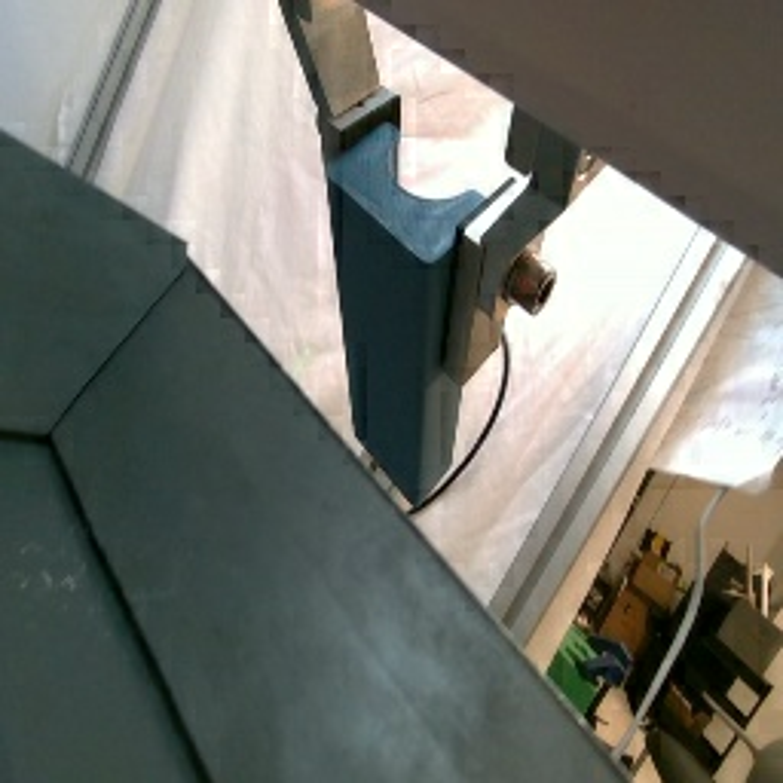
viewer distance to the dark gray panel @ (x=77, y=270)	19 inches
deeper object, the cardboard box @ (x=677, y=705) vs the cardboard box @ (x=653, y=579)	the cardboard box @ (x=653, y=579)
